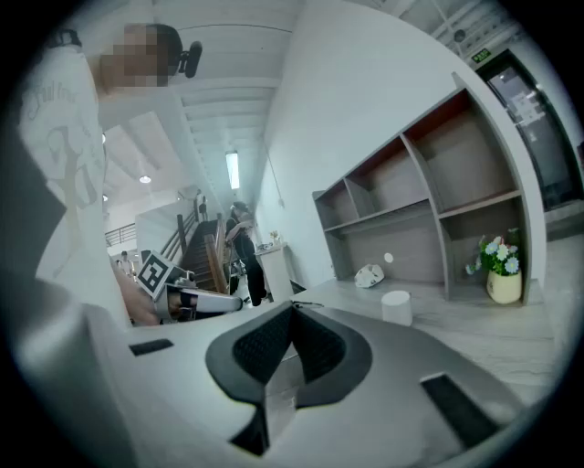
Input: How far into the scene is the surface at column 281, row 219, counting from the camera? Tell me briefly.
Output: Roughly 2140 millimetres from the viewpoint.
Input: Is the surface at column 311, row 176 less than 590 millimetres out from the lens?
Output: No
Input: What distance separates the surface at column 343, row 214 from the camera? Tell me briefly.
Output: The depth is 863 millimetres.
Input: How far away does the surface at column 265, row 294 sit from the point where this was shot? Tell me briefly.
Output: Estimated at 1842 millimetres.
